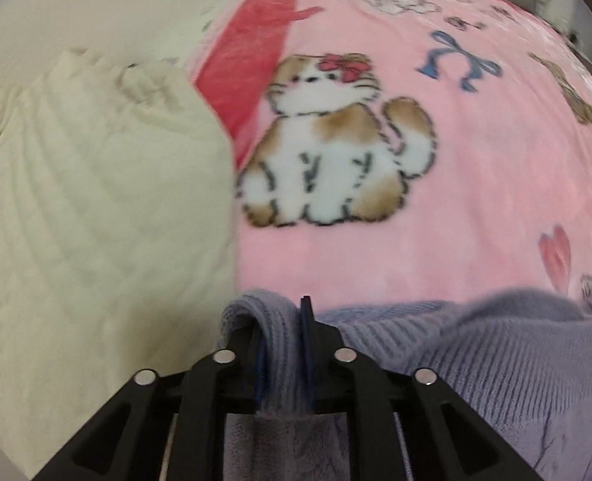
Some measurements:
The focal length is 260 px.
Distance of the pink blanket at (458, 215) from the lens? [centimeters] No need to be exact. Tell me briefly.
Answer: The depth of the pink blanket at (458, 215) is 18cm.
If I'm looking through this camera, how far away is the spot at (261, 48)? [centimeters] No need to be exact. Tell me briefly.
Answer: The spot at (261, 48) is at a depth of 30cm.
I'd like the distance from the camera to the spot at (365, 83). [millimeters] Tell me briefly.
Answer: The z-distance from the camera to the spot at (365, 83) is 246mm.
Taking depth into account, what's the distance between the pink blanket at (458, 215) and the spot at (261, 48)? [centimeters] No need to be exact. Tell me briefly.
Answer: The distance from the pink blanket at (458, 215) to the spot at (261, 48) is 34cm.
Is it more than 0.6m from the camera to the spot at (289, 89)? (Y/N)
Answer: N
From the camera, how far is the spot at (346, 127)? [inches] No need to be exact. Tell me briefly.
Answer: In camera coordinates, the spot at (346, 127) has a depth of 9in.
